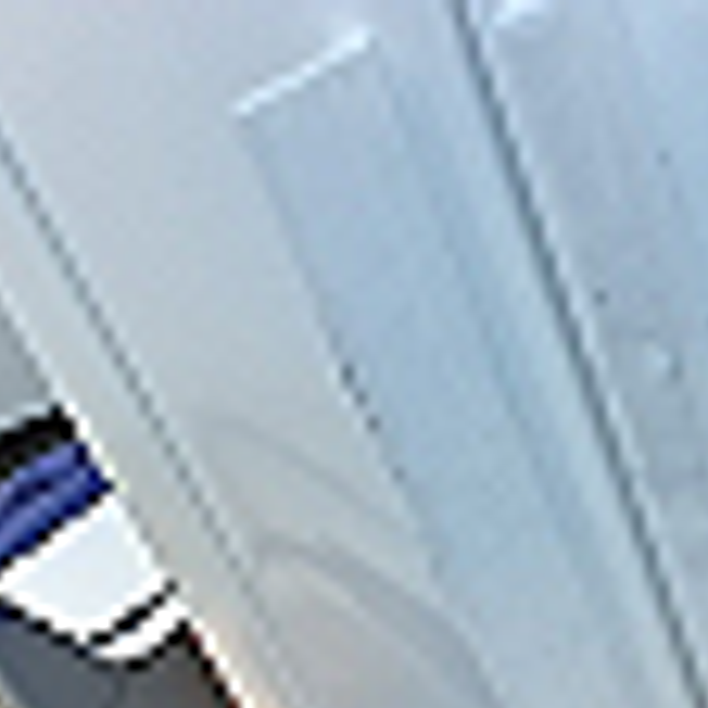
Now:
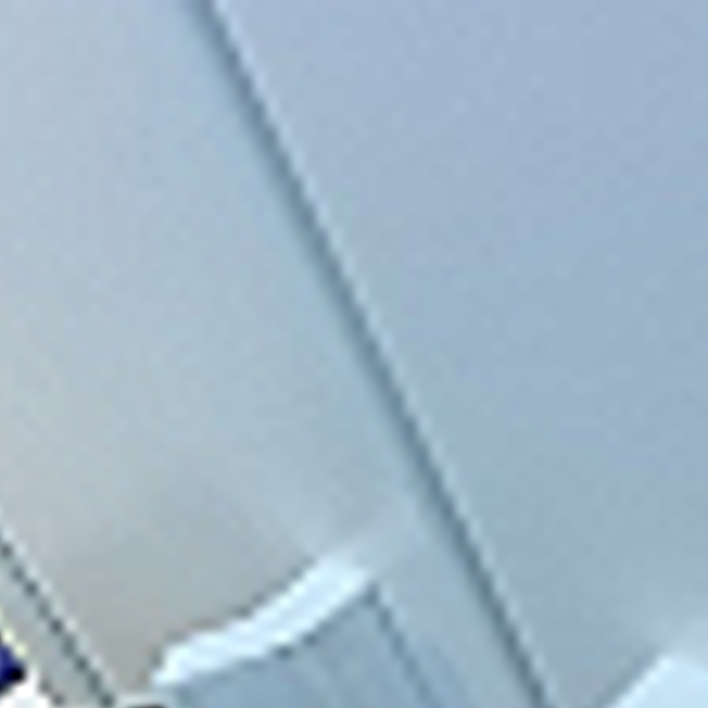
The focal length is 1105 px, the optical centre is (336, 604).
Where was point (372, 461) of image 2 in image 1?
out of view
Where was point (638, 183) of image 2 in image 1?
out of view
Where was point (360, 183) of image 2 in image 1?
out of view
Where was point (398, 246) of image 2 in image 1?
out of view
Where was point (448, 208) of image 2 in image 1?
out of view
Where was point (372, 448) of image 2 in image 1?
out of view
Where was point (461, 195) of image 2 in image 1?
out of view
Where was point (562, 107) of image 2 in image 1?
out of view
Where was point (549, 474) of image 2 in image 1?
out of view
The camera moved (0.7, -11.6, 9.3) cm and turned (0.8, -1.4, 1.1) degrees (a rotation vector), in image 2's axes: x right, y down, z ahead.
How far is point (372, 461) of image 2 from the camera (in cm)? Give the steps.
Match in image 1: out of view, so can't triangulate
Estimated depth ≈ 13.0 cm
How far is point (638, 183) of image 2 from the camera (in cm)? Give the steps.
Match in image 1: out of view, so can't triangulate
Estimated depth ≈ 7.6 cm
